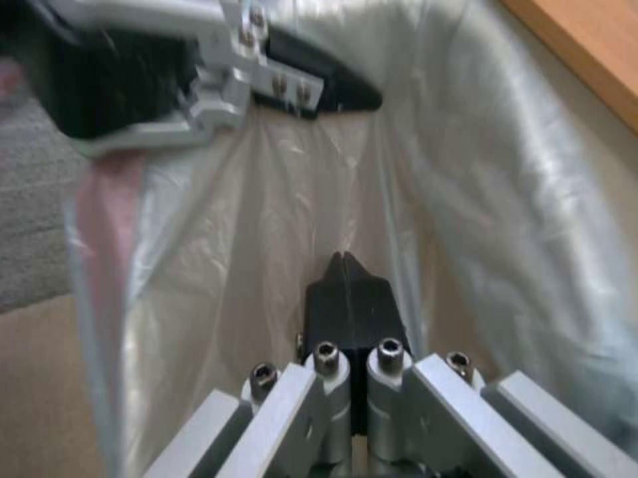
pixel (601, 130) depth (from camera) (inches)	9
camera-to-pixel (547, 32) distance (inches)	10
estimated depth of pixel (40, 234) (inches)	19
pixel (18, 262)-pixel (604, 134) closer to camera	pixel (604, 134)
